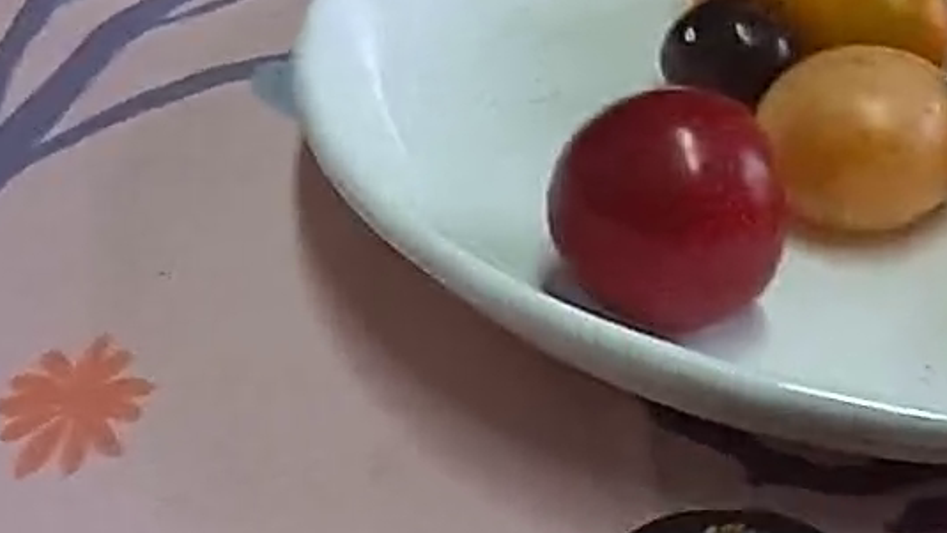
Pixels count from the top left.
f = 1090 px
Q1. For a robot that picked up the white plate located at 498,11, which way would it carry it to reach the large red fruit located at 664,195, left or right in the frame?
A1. Right

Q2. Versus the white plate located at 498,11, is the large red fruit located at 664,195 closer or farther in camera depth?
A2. Closer

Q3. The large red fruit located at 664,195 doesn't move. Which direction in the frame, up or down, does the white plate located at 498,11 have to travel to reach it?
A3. Down

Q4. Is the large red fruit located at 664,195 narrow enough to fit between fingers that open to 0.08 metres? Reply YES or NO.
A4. YES

